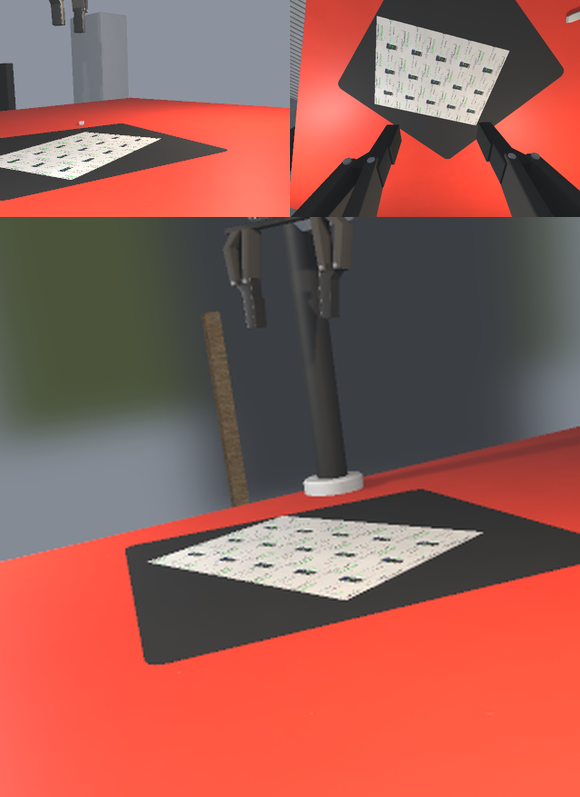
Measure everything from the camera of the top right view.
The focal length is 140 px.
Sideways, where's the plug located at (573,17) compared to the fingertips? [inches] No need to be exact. Looks like 11 in right.
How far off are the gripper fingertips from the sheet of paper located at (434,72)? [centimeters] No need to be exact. Around 23 cm to the sheet of paper located at (434,72).
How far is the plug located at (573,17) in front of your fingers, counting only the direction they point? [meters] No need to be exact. The plug located at (573,17) is 0.21 m ahead.
